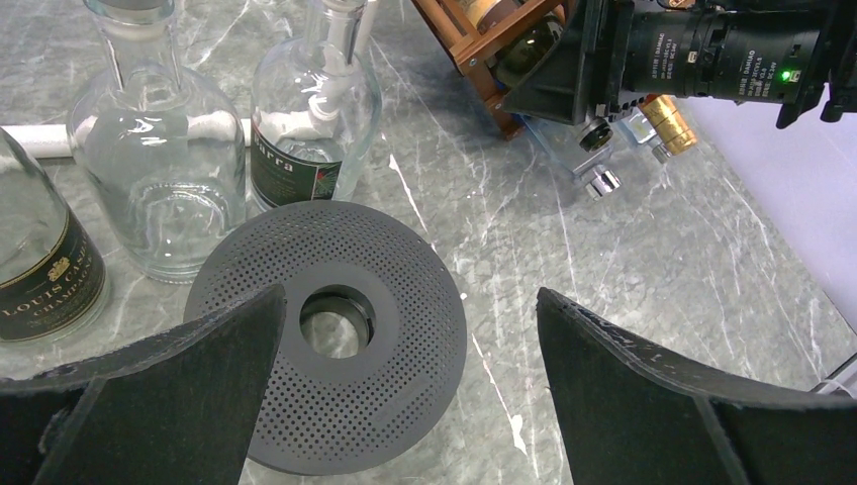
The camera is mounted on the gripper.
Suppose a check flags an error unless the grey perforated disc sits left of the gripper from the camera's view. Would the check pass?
yes
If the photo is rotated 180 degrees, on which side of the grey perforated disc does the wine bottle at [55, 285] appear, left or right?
right
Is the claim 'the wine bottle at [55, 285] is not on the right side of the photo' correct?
yes
